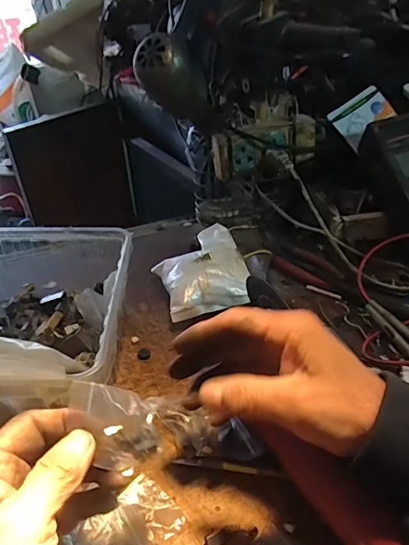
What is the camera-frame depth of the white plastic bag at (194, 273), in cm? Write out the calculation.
Edges: (165, 288), (243, 258)
Actual size across the line of sight ~ 10.0 cm
Size in the image = sqrt((243 - 165)**2 + (288 - 258)**2) = 84 px
Focal length ~ 450 px
Distance = focal length * actual size / size in the image = 450 * 10.0 / 84 = 53.6 cm
